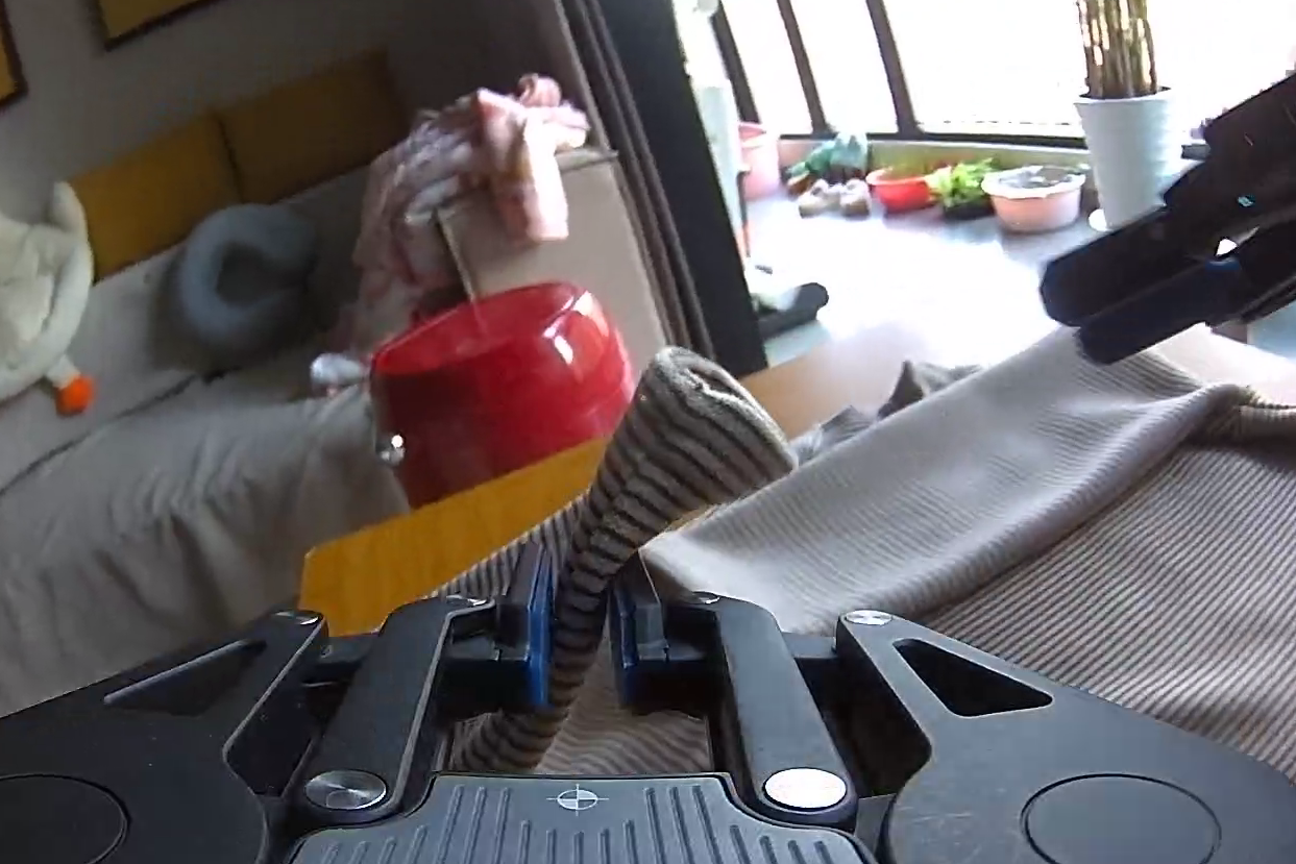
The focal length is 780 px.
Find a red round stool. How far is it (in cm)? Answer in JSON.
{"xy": [505, 379], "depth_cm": 68.1}
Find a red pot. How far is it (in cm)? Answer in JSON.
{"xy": [898, 192], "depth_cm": 267.2}
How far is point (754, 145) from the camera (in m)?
3.627
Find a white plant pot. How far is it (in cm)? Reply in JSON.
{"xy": [1135, 140], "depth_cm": 151.3}
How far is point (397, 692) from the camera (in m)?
0.078
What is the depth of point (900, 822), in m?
0.054
